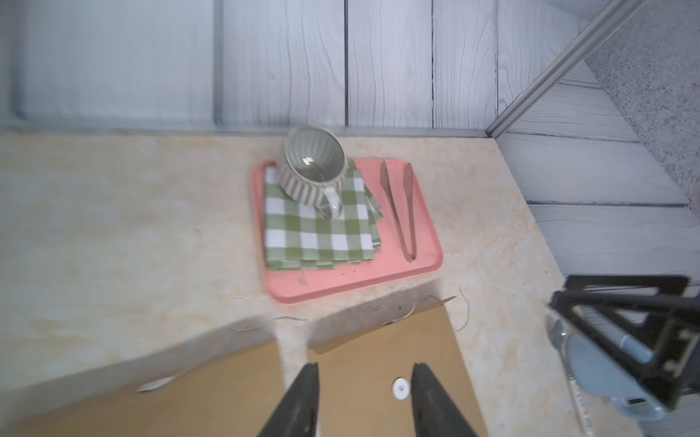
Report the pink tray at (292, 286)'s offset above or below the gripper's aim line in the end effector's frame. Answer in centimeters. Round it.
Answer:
Down: 13 centimeters.
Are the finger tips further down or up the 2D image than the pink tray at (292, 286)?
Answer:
Down.
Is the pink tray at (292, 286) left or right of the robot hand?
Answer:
Left.
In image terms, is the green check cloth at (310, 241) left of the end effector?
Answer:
Yep.
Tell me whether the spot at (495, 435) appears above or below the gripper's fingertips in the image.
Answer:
Below.
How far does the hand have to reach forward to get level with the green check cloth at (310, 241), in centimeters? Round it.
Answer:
25 centimeters.
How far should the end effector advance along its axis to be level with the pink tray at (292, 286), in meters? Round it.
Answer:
0.21 meters.
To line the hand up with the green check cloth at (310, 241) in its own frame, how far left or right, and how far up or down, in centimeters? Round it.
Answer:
Left: 7 centimeters, then down: 9 centimeters.
